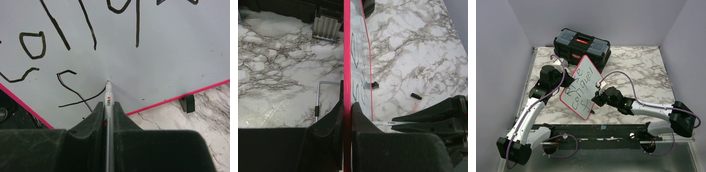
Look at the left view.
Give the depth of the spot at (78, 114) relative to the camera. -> 22.0 cm
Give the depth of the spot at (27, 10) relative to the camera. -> 12.6 cm
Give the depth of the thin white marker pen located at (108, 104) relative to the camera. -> 14.1 cm
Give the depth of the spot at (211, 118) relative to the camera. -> 22.8 cm
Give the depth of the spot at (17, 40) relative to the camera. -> 14.0 cm
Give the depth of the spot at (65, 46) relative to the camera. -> 15.0 cm
